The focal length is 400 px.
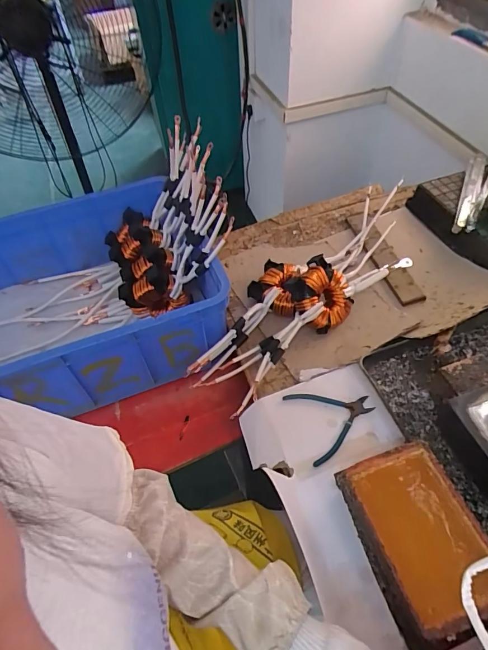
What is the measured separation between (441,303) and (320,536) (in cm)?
51.7

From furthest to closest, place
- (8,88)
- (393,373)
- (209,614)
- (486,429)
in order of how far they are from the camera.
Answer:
(8,88) > (393,373) > (486,429) > (209,614)

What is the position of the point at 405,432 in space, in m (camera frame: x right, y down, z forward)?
(0.257, 0.172, 0.643)

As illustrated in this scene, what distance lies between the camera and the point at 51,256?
0.996m

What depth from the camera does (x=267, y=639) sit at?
0.372 metres

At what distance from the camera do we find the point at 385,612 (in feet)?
1.670

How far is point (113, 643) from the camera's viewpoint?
0.793ft

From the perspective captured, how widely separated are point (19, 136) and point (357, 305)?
138.6 centimetres

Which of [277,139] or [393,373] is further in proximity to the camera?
[277,139]

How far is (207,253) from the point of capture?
742 millimetres

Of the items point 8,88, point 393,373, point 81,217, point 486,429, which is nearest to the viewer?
point 486,429

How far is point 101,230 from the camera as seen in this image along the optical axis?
960mm

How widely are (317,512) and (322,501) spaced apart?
19mm

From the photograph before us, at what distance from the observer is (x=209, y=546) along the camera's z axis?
41.7 cm

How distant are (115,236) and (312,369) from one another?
557 millimetres

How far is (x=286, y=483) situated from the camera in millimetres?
598

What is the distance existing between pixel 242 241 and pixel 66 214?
421 millimetres

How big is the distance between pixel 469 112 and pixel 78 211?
1141mm

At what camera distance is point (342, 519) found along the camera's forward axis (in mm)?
582

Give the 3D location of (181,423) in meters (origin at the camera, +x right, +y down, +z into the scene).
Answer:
(-0.119, 0.187, 0.768)

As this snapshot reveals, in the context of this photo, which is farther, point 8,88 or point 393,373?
point 8,88

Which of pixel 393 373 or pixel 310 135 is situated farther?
pixel 310 135

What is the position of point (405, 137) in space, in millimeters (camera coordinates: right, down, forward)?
(536, -623, 1338)
